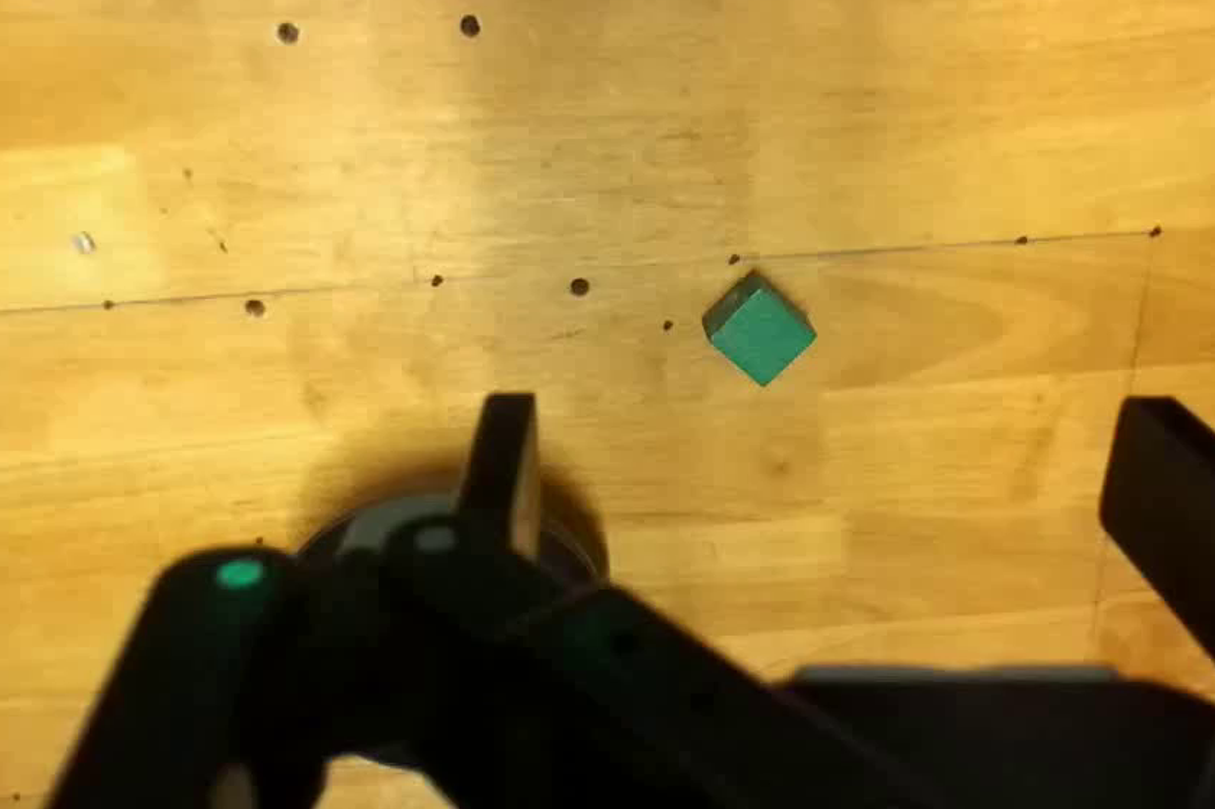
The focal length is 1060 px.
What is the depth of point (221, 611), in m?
0.100
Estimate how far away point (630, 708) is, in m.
0.083
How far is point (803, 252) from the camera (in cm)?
52.1
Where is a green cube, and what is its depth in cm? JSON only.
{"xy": [757, 328], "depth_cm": 51.2}
